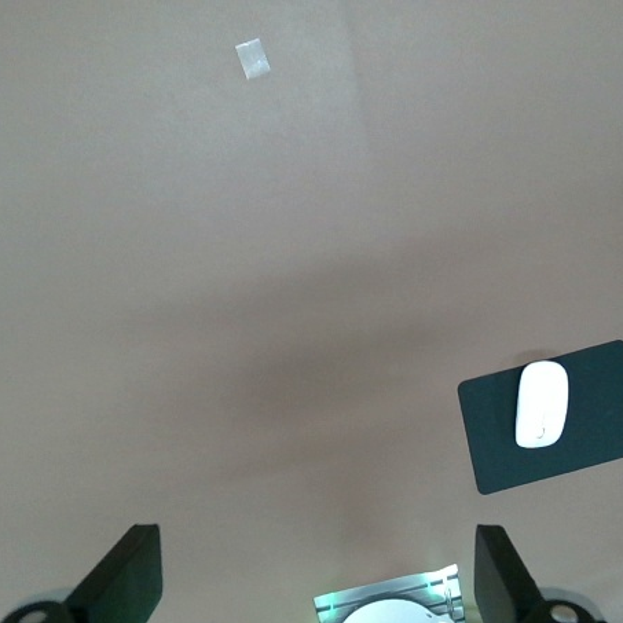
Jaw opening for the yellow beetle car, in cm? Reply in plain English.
This photo doesn't show any yellow beetle car.

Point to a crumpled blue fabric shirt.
No crumpled blue fabric shirt in view, so I can't say.

